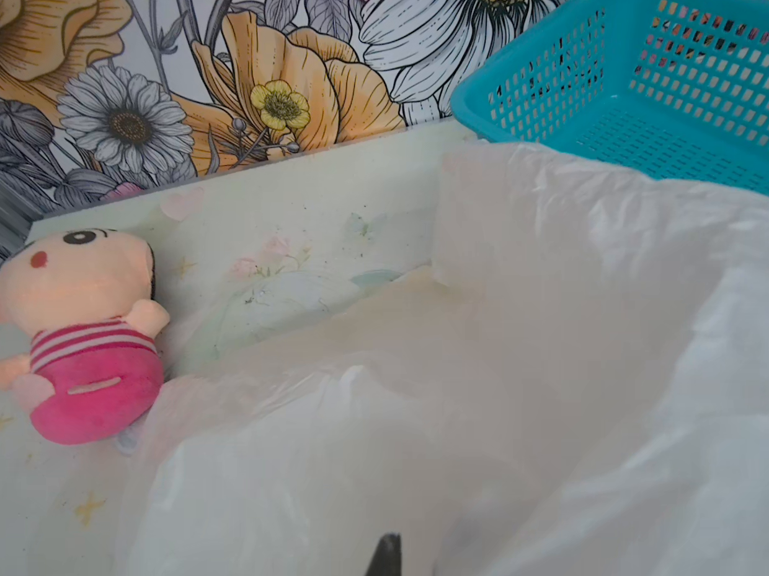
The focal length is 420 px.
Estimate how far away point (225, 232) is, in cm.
44.8
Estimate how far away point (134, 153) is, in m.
0.492
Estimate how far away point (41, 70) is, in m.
0.407
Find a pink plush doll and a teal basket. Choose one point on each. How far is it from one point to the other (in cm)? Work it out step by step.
Pink plush doll: pixel (72, 292), depth ≈ 32.7 cm
Teal basket: pixel (675, 75), depth ≈ 43.7 cm
Difference in the image plane ≈ 58.1 cm
Depth difference = 43.7 − 32.7 = 11.0 cm
Distance = √(difference in the image plane² + depth difference²) = √(58.1² + 11.0²) = 59.1 cm
